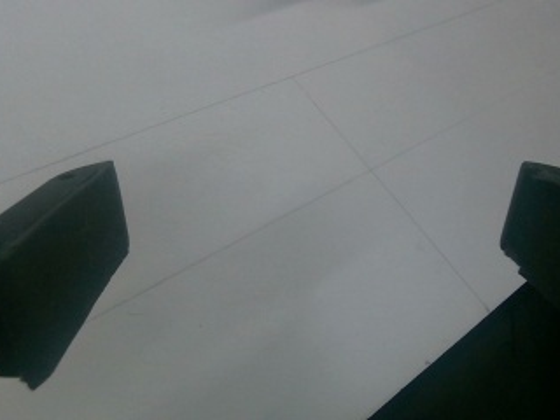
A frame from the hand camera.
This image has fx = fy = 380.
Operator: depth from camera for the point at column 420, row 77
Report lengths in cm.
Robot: around 29.3 centimeters
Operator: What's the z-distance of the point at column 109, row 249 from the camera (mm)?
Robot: around 82 millimeters
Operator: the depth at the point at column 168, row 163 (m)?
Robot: around 0.225 meters
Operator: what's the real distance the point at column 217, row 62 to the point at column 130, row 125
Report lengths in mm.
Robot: around 81 millimeters
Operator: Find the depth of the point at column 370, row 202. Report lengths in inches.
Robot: around 9.1 inches
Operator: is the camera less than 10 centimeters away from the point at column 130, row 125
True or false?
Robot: false
